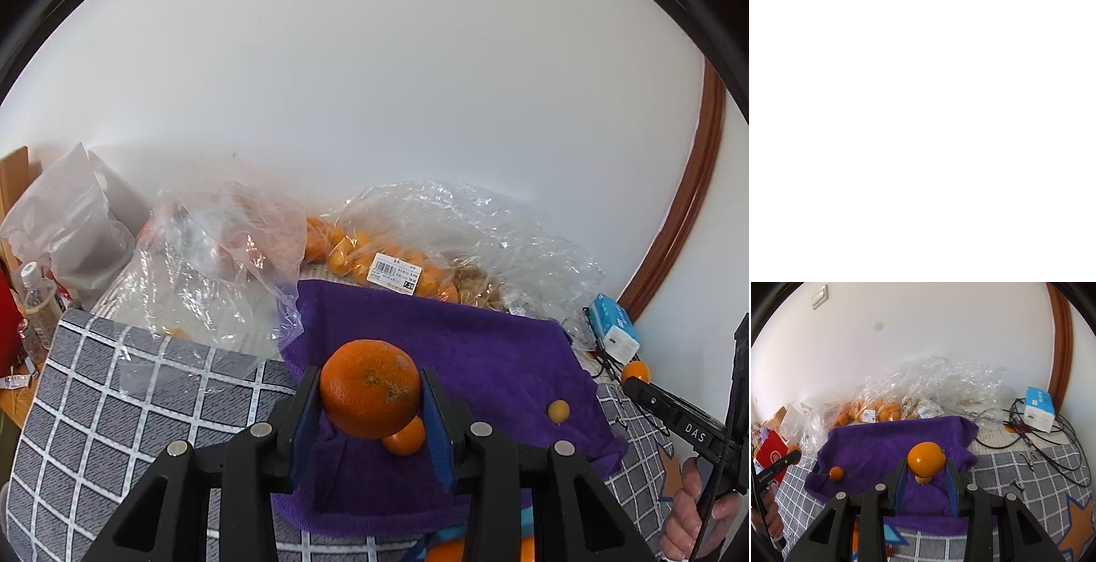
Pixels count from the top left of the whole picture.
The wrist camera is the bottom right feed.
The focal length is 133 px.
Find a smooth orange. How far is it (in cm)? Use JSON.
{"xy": [926, 462], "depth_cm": 10.4}
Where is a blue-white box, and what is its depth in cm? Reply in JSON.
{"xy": [1039, 409], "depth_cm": 22.7}
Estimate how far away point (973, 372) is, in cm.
27.3
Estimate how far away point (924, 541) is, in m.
0.14
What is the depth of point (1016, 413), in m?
0.30
